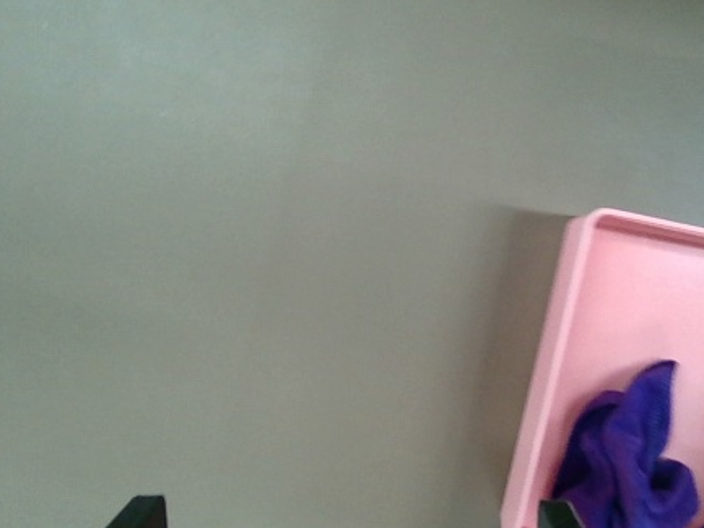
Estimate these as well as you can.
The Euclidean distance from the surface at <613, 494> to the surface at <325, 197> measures 14.2 inches.
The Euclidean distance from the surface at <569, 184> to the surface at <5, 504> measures 24.6 inches.
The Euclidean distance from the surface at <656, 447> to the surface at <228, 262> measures 16.6 inches.
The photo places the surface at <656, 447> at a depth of 21.2 inches.
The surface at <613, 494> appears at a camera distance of 20.3 inches.
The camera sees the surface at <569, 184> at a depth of 21.4 inches.
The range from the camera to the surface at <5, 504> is 25.2 inches.
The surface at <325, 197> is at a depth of 22.4 inches.
